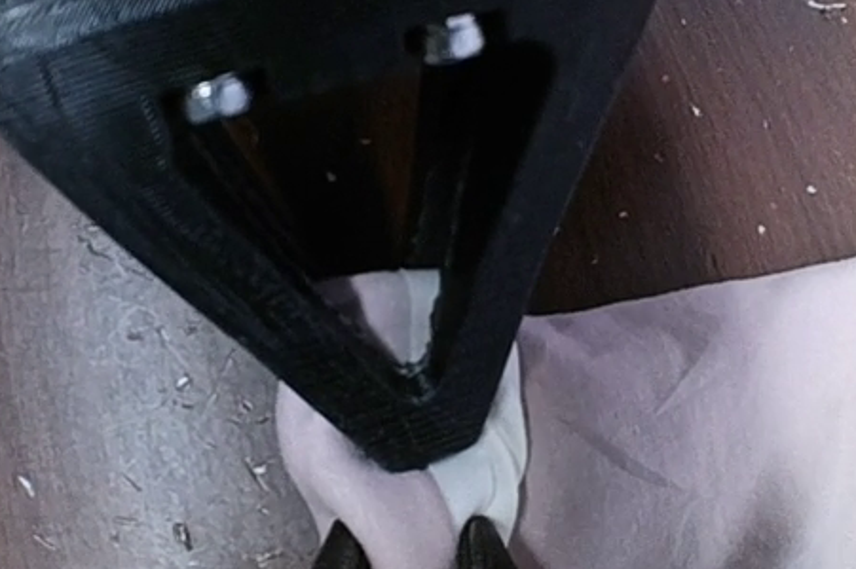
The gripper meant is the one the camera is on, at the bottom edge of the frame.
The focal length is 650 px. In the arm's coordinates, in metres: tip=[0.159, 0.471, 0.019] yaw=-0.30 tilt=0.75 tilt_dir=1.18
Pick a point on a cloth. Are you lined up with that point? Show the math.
Cloth: pixel (765, 459)
Where the gripper would land if lowered straight down: (410, 536)
Offset right in the image ≈ 0.071 m
Offset up in the image ≈ 0.006 m
Image right, in the arm's axes = (cos(yaw), sin(yaw)) = (cos(-0.30), sin(-0.30)) = (0.955, -0.296)
Image up, in the arm's axes = (-sin(yaw), cos(yaw)) = (0.296, 0.955)
Move = offset right × image right + offset up × image up = 0.071 × (0.955, -0.296) + 0.006 × (0.296, 0.955) = (0.070, -0.015) m
New position = tip + move = (0.159, 0.471) + (0.070, -0.015) = (0.229, 0.456) m
Length of the move = √(0.070² + (-0.015)²) = 0.072 m
Lined up (within 0.02 m)? 0.072 ≥ 0.02, so no
